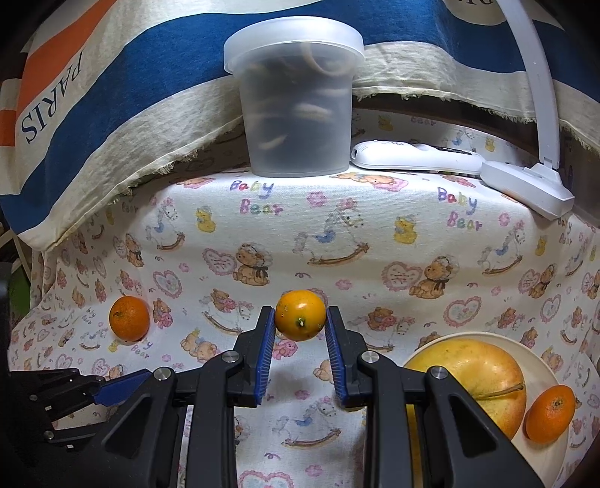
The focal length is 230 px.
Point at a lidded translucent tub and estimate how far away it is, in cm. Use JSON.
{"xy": [296, 101], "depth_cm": 11.7}
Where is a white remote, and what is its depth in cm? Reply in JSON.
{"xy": [416, 159], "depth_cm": 14.8}
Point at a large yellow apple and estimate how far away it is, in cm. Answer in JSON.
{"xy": [469, 375], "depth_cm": 7.8}
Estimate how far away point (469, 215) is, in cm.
11.3
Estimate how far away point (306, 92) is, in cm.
11.3
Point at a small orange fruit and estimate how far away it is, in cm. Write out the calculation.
Pixel: (300, 315)
Edges: (274, 315), (326, 315)
Apparent size = 326 − 274 = 52 px
Actual size ≈ 2.5 cm
Depth = focal length × actual size / apparent size = 230 × 2.5 / 52 = 11.1 cm
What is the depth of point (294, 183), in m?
0.134
